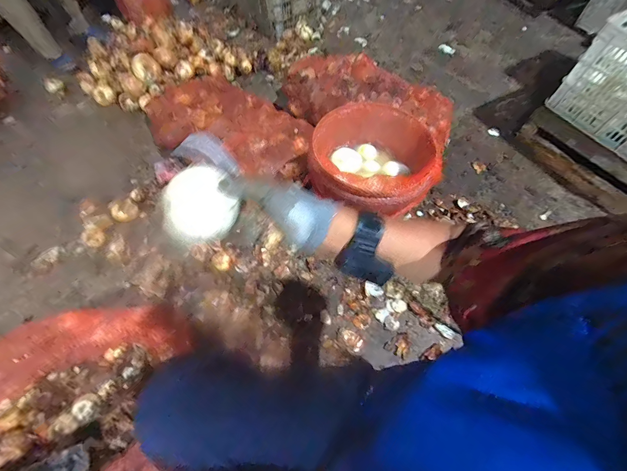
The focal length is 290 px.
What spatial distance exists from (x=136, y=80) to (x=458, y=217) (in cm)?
138.6

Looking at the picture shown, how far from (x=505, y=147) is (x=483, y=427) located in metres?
1.252

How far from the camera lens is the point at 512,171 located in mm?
1090

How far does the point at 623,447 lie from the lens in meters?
0.127

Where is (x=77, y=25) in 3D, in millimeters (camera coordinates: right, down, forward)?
(-1164, -1031, 1411)

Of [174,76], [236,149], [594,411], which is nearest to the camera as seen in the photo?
[594,411]

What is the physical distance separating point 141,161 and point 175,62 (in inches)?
19.63

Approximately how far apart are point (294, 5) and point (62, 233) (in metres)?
1.420

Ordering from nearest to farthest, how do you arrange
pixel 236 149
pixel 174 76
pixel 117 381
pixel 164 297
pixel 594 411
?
1. pixel 594 411
2. pixel 117 381
3. pixel 164 297
4. pixel 236 149
5. pixel 174 76

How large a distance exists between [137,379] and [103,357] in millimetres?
98

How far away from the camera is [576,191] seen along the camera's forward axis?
101.7 centimetres

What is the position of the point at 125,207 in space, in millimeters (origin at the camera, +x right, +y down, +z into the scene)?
(-625, -93, 955)

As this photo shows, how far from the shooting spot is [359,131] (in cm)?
82.4

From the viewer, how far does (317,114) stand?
1111 millimetres

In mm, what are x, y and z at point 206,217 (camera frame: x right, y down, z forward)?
(-120, -20, 323)

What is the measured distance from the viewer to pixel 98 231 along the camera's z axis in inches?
36.19

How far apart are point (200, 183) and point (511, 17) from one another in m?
2.408

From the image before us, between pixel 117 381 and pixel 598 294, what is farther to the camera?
pixel 117 381

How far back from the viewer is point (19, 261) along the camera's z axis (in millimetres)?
923

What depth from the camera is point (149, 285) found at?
2.810 ft

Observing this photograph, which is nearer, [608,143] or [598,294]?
[598,294]

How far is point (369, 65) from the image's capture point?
3.412ft

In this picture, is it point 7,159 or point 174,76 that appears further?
point 174,76
